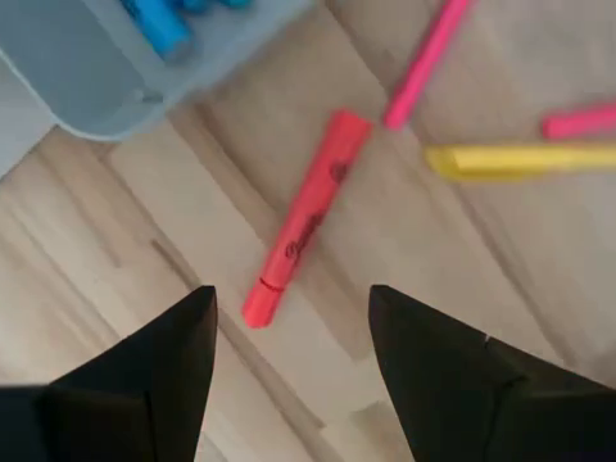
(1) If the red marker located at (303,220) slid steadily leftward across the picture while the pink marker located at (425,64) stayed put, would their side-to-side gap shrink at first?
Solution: no
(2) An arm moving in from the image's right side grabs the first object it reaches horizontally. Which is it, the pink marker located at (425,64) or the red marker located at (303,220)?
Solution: the pink marker
